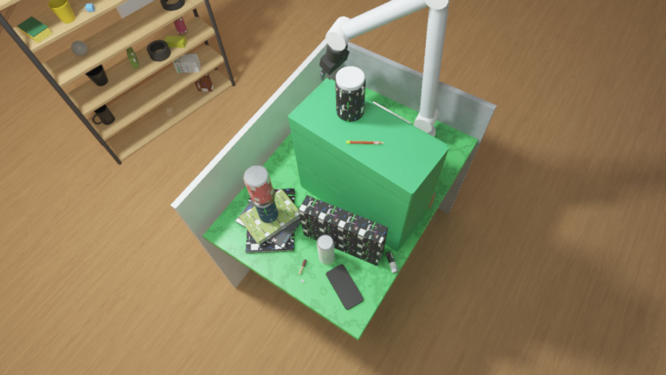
**From the camera's point of view, is the jar located at 350,94 or the spot at pixel 248,246 farther away?**
spot at pixel 248,246

**From the camera's point of view, is the can located at 259,184 or the spot at pixel 607,156 farther away?**
spot at pixel 607,156

**From the camera's point of view, is the spot at pixel 418,257 or the box located at 343,229 farther away?**
spot at pixel 418,257

**From the camera's point of view, is the spot at pixel 495,136 or the spot at pixel 363,24 farther away?**
spot at pixel 495,136

**Depth of the spot at pixel 390,231 from the viewer (m)?**
1.38

